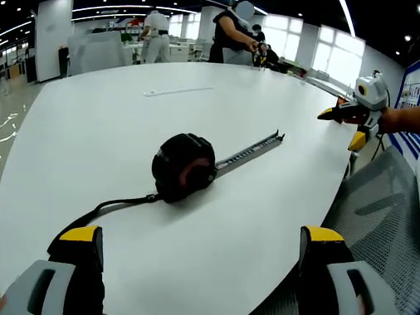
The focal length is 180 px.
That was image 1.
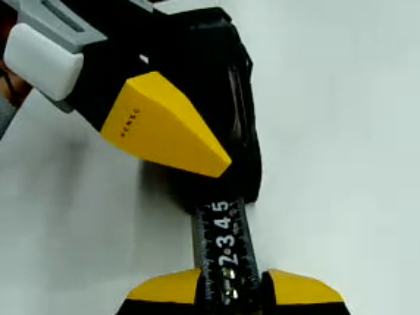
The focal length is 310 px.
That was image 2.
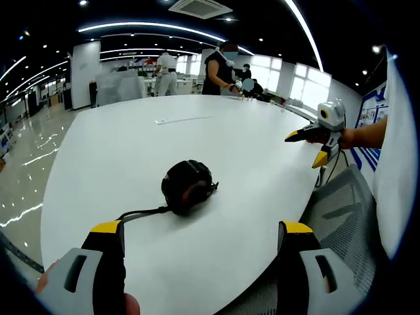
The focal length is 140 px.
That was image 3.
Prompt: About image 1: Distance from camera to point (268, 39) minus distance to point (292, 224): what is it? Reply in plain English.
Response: Along the optical axis, point (268, 39) lies beyond point (292, 224) by 192.2 inches.

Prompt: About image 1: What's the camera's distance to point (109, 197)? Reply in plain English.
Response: Looking through the camera, point (109, 197) is about 8.6 inches away.

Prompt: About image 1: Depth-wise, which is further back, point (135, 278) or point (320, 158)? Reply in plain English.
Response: Between point (320, 158) and point (135, 278), the one that lies farther from the camera is point (320, 158).

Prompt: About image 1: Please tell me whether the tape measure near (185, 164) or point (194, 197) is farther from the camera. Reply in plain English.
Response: Between the tape measure near (185, 164) and point (194, 197), the object deeper in the scene is point (194, 197).

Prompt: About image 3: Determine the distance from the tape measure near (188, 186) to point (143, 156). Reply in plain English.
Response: The 3D distance between the tape measure near (188, 186) and point (143, 156) comes to 8.6 inches.

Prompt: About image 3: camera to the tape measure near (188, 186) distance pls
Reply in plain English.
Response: The estimated depth of the tape measure near (188, 186) from the camera is 7.9 inches.

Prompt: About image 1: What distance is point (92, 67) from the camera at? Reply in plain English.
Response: In camera coordinates, point (92, 67) has a depth of 34.0 inches.

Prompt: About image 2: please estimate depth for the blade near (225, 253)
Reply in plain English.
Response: The camera depth at the blade near (225, 253) is 4.8 inches.

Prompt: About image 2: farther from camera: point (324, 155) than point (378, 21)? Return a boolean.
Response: false

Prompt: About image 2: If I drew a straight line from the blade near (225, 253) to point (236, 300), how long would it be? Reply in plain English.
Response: Straight-line distance, the blade near (225, 253) to point (236, 300): 0.8 inches.

